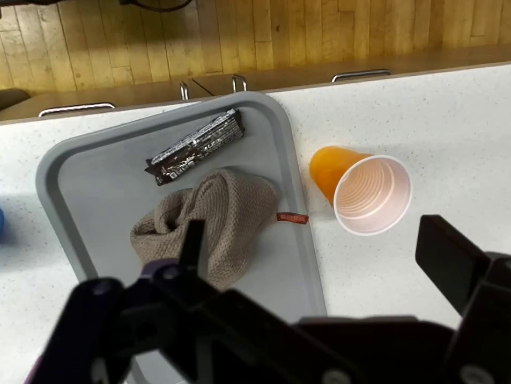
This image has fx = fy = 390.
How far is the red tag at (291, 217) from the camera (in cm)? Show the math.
True size ≈ 4.2 cm
Edge pixels: (276, 215), (308, 220)
Size in the image = sqrt((308 - 276)^2 + (220 - 215)^2) = 32 px
Depth = focal length * true size / size in the image = 390 * 4.2 / 32 = 51.2 cm
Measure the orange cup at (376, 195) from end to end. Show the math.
True size ≈ 10.5 cm
Edge pixels: (316, 184), (410, 202)
Size in the image = sqrt((410 - 316)^2 + (202 - 184)^2) = 96 px
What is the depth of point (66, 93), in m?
1.108
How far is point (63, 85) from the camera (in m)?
1.220
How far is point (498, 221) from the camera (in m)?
0.620
